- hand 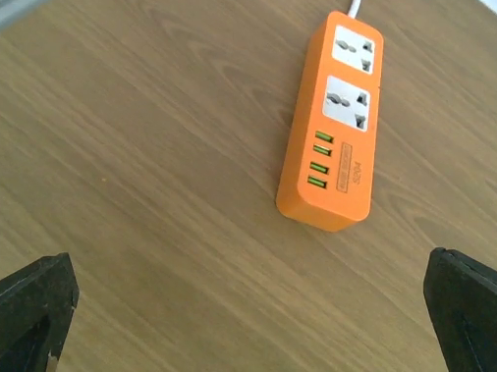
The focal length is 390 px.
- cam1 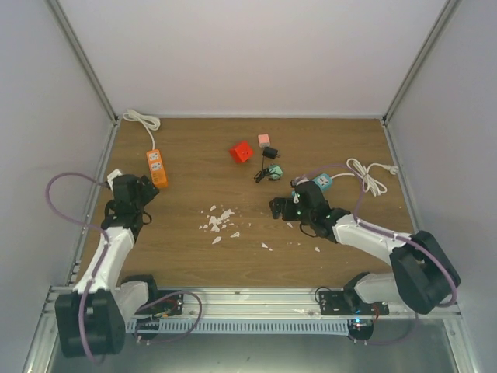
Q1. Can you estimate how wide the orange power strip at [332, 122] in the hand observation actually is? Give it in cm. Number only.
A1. 5.5

